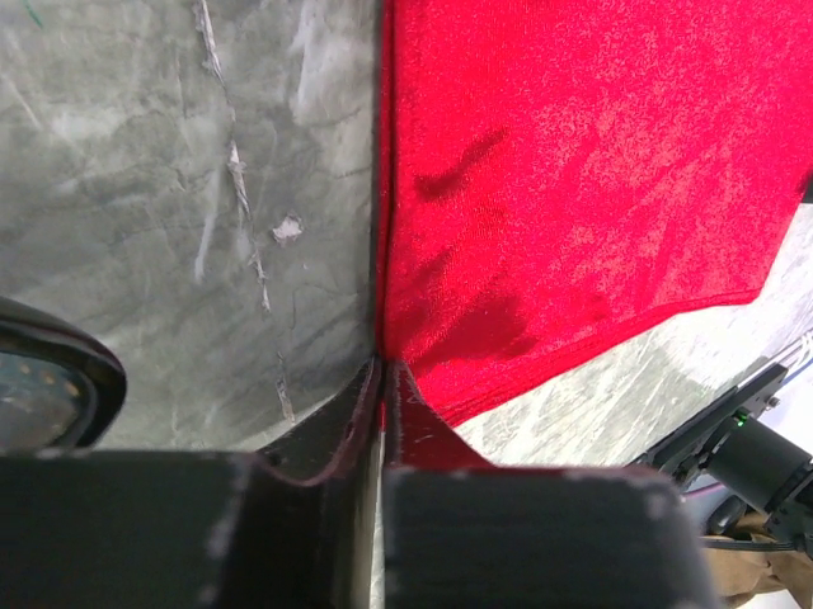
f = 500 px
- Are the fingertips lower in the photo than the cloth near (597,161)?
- Yes.
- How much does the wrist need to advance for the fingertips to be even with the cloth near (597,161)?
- 59 millimeters.
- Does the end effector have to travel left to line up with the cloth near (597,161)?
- No.
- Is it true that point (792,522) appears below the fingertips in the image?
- Yes.
